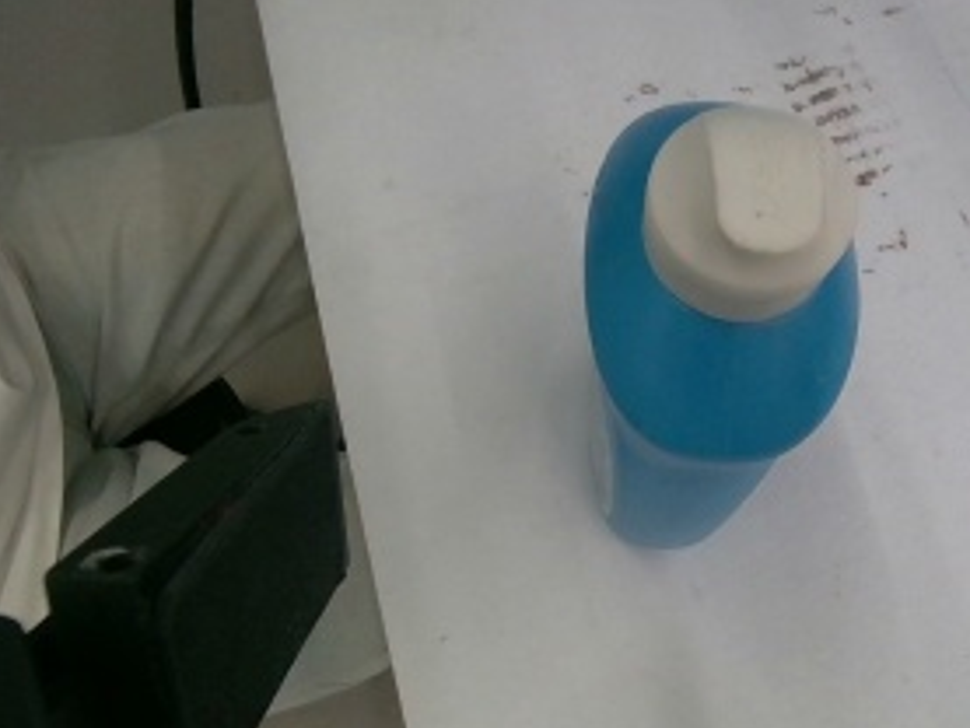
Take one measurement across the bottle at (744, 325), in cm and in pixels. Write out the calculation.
Real span ≈ 4.8 cm
Edges: (590, 325), (856, 325)
Span in pixels = 856 - 590 = 266 px
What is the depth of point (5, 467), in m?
0.39
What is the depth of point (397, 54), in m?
0.35
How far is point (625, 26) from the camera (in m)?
0.36
